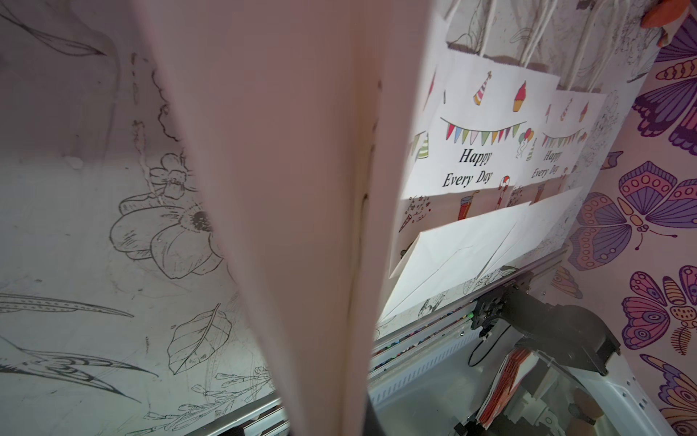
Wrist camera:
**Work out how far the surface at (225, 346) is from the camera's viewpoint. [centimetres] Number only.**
19.7

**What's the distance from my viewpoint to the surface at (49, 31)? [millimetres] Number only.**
97

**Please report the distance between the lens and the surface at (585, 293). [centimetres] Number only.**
61.5

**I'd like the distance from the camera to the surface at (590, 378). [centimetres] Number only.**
37.8

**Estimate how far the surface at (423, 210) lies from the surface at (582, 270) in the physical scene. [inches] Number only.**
25.7

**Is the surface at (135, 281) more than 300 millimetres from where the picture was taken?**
No.

